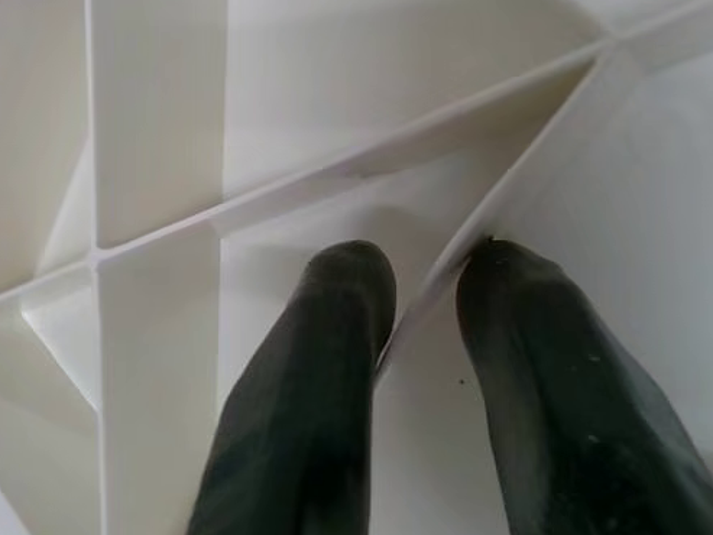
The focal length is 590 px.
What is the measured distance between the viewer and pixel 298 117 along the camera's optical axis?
11.9 cm

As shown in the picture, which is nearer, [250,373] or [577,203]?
[250,373]

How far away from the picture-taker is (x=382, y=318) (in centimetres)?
8.3

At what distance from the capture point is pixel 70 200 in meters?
0.133

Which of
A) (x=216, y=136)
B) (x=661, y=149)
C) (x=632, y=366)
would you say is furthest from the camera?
(x=216, y=136)

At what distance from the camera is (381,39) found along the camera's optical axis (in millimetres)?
110

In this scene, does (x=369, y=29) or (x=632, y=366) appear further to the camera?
(x=369, y=29)

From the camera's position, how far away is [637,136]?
9.2cm

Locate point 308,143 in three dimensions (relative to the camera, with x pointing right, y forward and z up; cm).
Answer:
(-1.0, 11.8, 2.5)

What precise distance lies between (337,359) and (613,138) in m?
0.060

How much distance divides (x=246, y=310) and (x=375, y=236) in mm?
32

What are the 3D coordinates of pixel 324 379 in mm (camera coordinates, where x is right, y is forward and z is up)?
(-4, 65, -12)

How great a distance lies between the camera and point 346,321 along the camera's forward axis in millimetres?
72

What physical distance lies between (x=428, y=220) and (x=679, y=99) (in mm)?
45

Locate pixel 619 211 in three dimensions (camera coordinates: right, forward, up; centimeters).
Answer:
(4.4, 9.5, 0.9)

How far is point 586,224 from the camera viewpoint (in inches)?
3.82

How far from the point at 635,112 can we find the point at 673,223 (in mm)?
19

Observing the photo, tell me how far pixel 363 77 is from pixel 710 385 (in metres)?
0.080

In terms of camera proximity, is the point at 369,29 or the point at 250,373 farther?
the point at 369,29

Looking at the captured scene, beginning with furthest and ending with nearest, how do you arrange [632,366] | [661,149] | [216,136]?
[216,136], [661,149], [632,366]

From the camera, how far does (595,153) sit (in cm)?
9.4

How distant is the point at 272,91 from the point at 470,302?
0.212 ft

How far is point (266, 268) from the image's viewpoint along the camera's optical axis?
12.1cm
